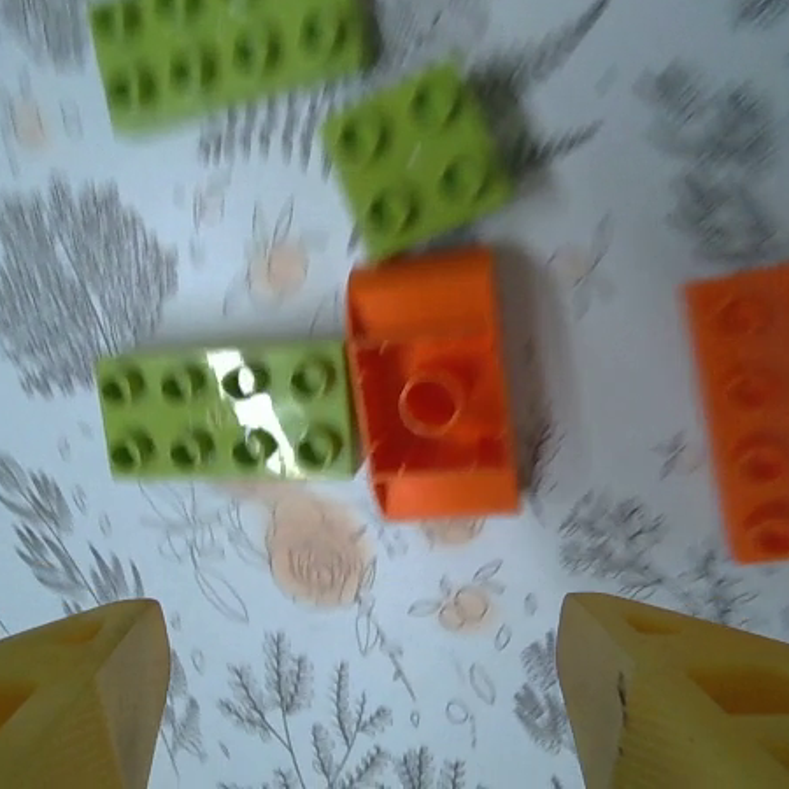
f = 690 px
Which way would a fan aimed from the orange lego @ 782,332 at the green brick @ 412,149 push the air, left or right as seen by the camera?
Left
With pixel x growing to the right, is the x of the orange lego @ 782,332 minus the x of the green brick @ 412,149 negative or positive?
Positive
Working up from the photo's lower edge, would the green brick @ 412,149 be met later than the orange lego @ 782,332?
Yes
